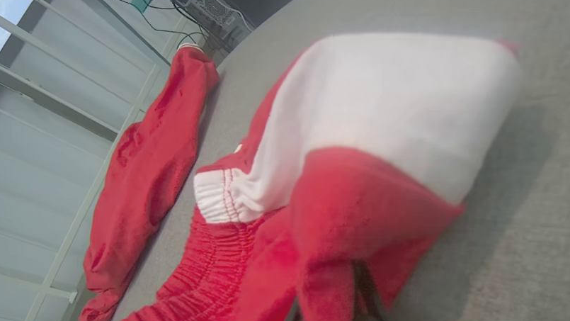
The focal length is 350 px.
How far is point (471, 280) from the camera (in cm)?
10.5
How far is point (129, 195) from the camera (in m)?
0.333
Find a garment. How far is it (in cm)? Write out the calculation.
Pixel: (154, 153)
Edge pixels: (89, 289), (203, 53)
Apparent size = √((203 - 89)² + (289 - 53)²) = 262 px
True size ≈ 28.2 cm
Depth = focal length × true size / apparent size = 350 × 28.2 / 262 = 37.7 cm
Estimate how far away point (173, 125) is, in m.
0.369
